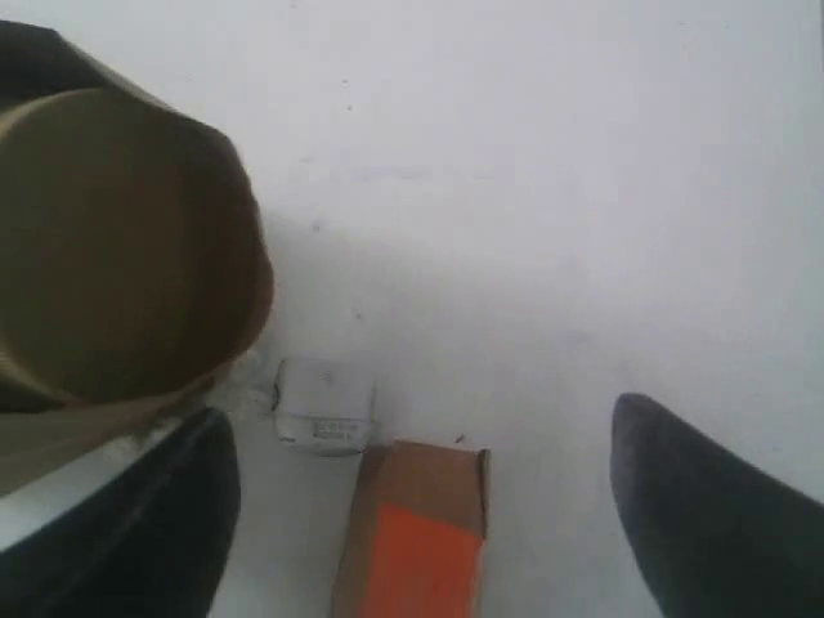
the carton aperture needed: 4.7 cm
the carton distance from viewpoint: 30.7 cm
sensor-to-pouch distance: 26.4 cm
